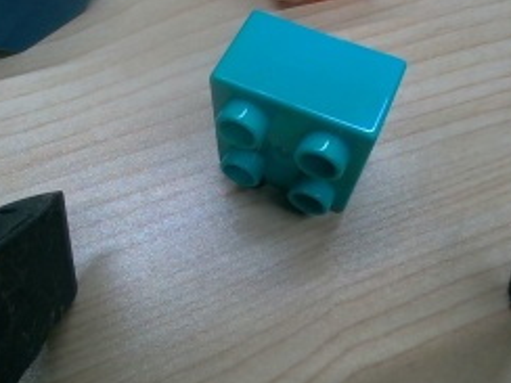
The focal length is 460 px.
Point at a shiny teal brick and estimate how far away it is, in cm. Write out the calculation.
Position in the image: (304, 86)
Edge pixels: (210, 78), (373, 144)
Size in the image = sqrt((373 - 210)^2 + (144 - 78)^2) = 176 px
True size ≈ 3.1 cm
Distance from the camera = focal length * true size / size in the image = 460 * 3.1 / 176 = 8.1 cm
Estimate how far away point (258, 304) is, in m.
0.096
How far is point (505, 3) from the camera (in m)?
0.135
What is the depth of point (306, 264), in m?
0.099
